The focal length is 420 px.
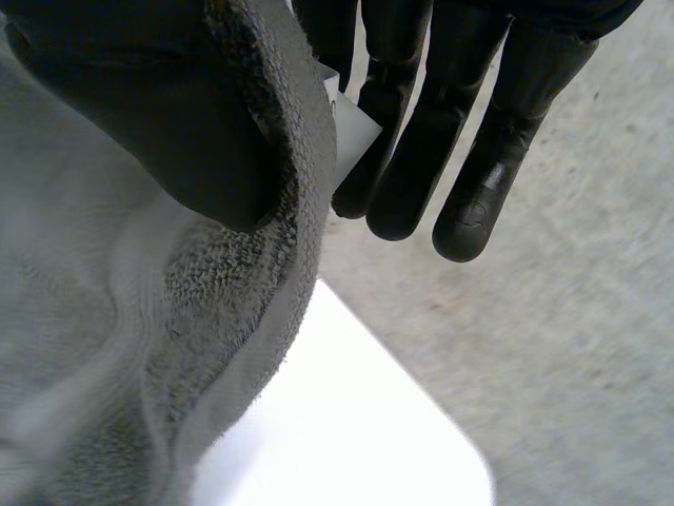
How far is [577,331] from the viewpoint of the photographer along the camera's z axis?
0.56m

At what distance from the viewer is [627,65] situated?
19.43 inches

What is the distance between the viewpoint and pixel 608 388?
0.56 m

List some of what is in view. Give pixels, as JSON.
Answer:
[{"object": "small white tag", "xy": [353, 131]}]

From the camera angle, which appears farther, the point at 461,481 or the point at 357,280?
the point at 357,280

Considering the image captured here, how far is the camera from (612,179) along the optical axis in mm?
518

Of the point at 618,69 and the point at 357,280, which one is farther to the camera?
the point at 357,280

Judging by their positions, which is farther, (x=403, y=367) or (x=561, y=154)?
(x=403, y=367)

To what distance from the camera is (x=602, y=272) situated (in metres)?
0.54

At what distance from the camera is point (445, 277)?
2.006 feet

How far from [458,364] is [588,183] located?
0.31m

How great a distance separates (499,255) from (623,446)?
31.1cm

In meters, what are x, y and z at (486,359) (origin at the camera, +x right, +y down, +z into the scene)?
(0.226, 0.163, 0.612)

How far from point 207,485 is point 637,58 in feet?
2.08

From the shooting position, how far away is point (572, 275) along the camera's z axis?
55.2 cm

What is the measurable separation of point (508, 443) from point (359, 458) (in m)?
0.31

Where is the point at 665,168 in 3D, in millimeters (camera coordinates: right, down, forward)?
(402, -99, 497)

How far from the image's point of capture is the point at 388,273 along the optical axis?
64.1cm
